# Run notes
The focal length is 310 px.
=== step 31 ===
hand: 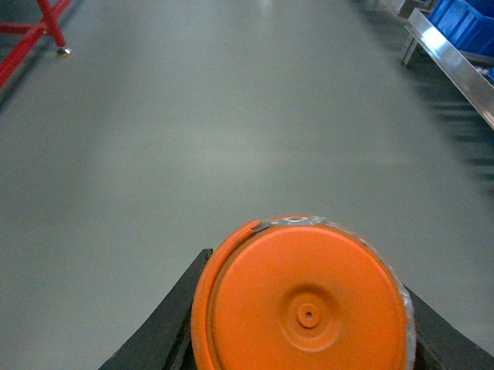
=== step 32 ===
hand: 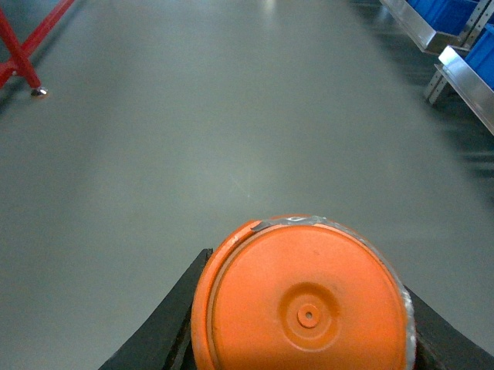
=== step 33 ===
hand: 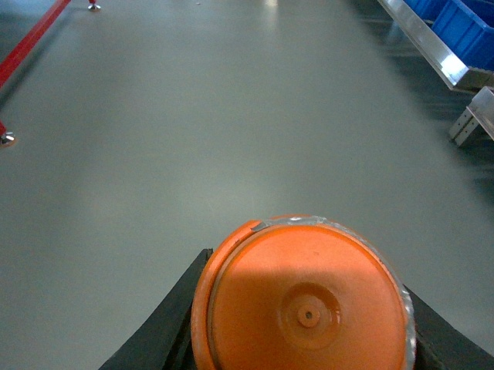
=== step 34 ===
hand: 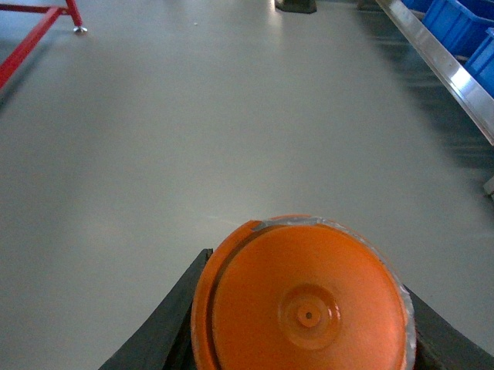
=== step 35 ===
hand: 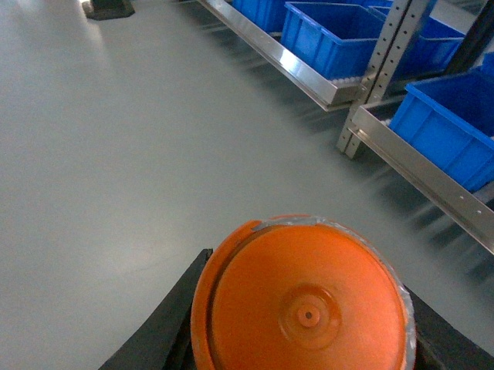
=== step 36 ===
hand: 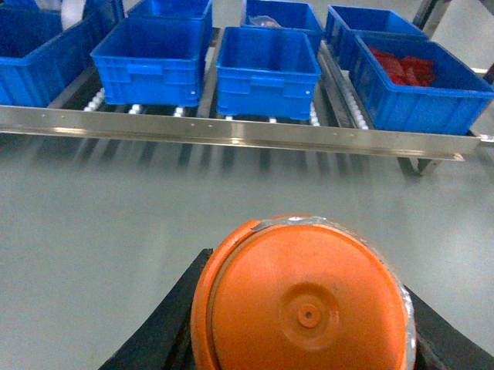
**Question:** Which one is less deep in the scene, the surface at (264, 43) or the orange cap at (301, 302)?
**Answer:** the orange cap at (301, 302)

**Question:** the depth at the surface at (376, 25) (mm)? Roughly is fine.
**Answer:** about 1654 millimeters

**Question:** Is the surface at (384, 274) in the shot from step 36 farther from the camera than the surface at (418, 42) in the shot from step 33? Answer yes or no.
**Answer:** no

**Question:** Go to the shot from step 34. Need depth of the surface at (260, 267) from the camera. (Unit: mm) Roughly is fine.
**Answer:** about 68 millimeters

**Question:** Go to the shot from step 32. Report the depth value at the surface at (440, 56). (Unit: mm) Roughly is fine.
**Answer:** about 1527 millimeters

